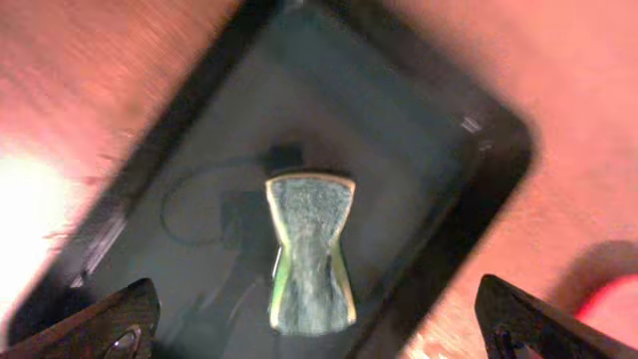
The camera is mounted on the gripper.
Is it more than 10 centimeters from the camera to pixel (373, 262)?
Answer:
yep
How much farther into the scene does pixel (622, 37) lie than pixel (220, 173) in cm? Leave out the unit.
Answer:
3.2
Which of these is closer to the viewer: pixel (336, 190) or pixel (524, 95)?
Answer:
pixel (336, 190)
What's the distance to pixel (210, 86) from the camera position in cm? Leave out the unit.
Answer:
19.9
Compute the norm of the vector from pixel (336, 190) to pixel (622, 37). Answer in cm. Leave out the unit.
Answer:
25.1
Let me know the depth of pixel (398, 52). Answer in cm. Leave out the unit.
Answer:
20.6
